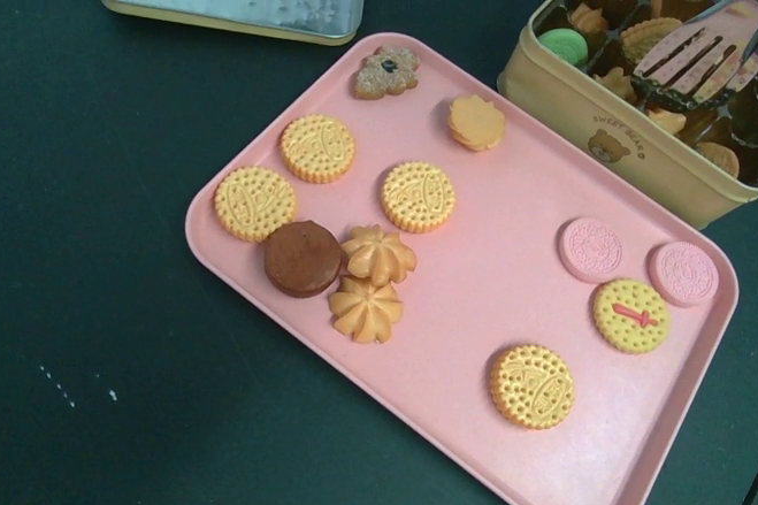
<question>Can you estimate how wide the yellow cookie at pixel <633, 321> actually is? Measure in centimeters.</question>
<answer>4.9 cm</answer>
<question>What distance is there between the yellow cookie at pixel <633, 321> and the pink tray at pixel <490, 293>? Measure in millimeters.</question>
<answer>90 mm</answer>
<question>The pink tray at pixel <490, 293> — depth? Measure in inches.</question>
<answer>12.2 in</answer>
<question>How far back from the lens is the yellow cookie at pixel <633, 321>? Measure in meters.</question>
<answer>0.308 m</answer>
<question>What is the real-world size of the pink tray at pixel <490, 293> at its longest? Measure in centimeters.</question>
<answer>30.6 cm</answer>
